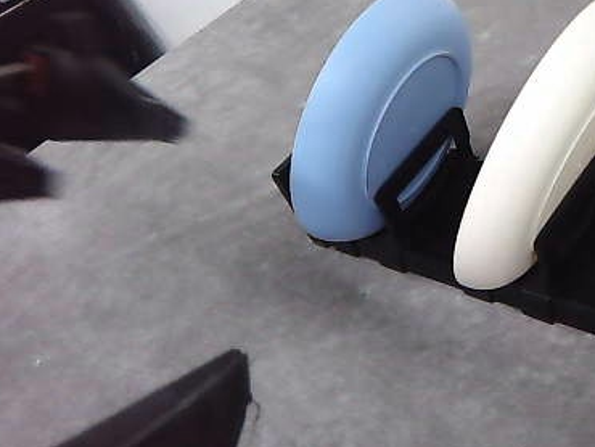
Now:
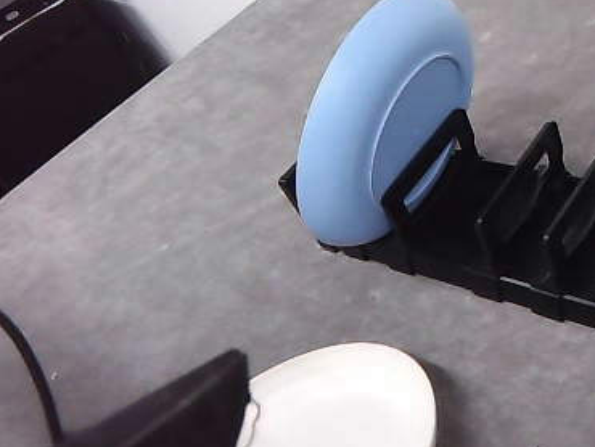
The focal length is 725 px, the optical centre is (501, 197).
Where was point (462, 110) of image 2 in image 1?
[459, 109]
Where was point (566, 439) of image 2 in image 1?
[553, 442]
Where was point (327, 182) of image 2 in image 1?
[321, 176]
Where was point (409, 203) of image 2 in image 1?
[402, 201]
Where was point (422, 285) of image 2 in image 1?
[412, 283]
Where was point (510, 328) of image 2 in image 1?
[500, 329]
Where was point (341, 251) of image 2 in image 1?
[332, 246]
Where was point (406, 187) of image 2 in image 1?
[400, 184]
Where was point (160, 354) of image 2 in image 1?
[146, 344]
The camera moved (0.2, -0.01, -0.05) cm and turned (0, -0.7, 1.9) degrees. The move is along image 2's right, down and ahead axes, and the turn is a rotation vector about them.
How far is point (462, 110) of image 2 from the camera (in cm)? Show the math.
In image 1: (459, 109)
Lens distortion: small
Corrected for the turn = (459, 109) rotated by (0, 0.7, -1.9) degrees = (465, 110)
Parallax in x = 465 - 462 = 3 px, too small to triangulate
Depth by eye ≈ 56.1 cm
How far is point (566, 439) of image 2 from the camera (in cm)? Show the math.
In image 1: (553, 442)
Lens distortion: small
Corrected for the turn = (553, 442) rotated by (0, 0.7, -1.9) degrees = (570, 440)
Parallax in x = 570 - 566 = 4 px, too small to triangulate
Depth by eye ≈ 42.4 cm
